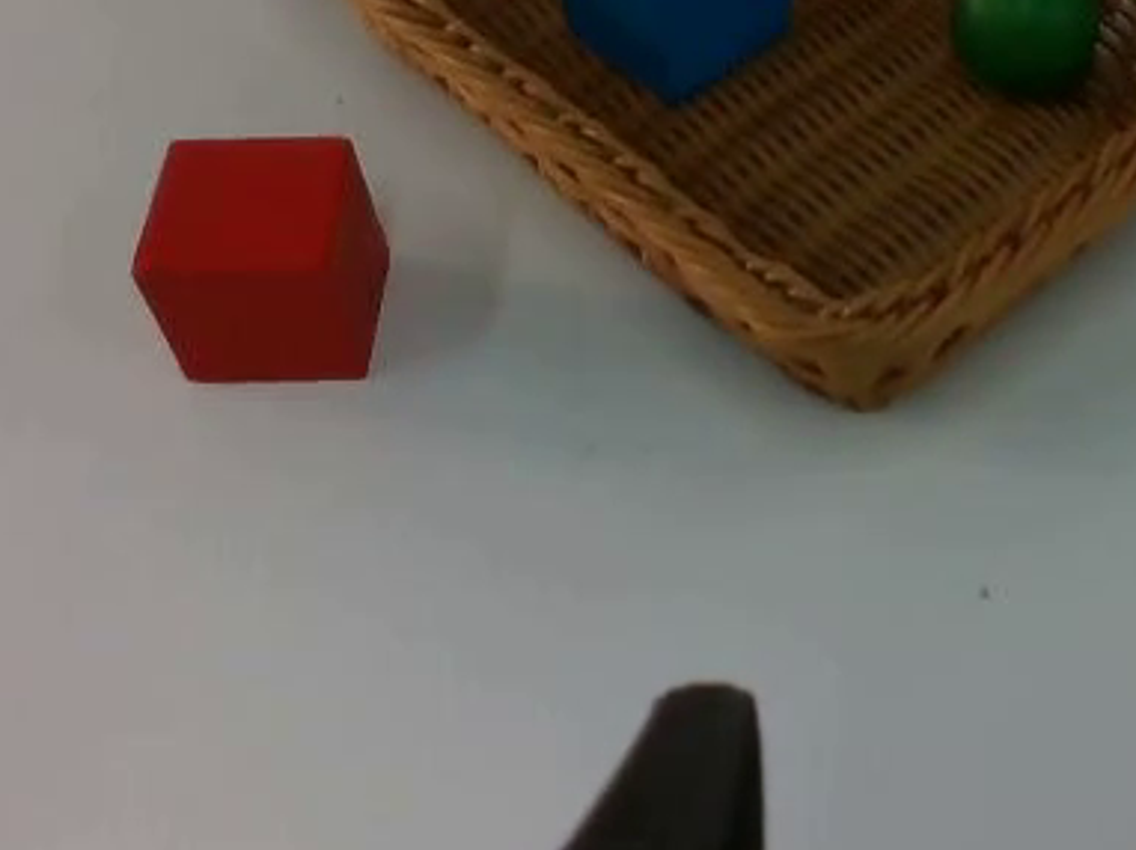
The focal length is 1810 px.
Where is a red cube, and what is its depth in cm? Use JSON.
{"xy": [263, 257], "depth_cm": 45.7}
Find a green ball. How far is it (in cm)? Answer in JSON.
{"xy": [1030, 1], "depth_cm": 50.9}
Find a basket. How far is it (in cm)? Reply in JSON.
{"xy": [846, 203], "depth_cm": 50.9}
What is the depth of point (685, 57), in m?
0.527
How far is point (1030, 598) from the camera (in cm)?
44.3
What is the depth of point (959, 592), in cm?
44.5
